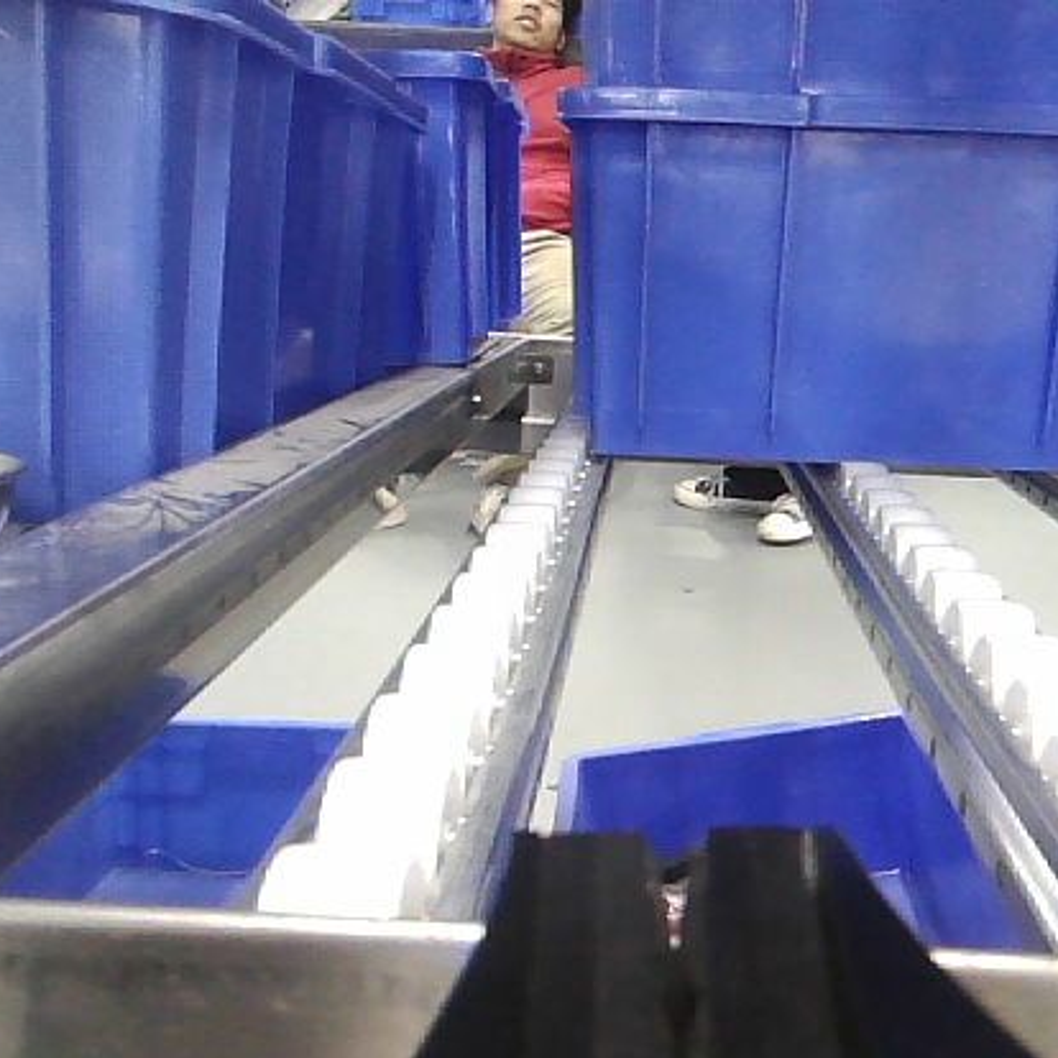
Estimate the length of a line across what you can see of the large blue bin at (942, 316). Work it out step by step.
True span ≈ 17.6 cm
Endpoints: (934, 100), (949, 463)
Span in the image = √((949 − 934)² + (463 − 100)²) = 363 px
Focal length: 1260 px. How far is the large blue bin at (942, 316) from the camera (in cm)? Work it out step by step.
Depth = focal length × true span ÷ span in the image = 1260 × 17.6 ÷ 363 = 61.1 cm
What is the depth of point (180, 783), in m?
0.94
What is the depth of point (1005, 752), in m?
0.33
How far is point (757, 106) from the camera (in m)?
0.59
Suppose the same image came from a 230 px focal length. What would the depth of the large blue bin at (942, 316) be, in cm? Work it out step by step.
Depth = focal length × true span ÷ span in the image = 230 × 17.6 ÷ 363 = 11.2 cm
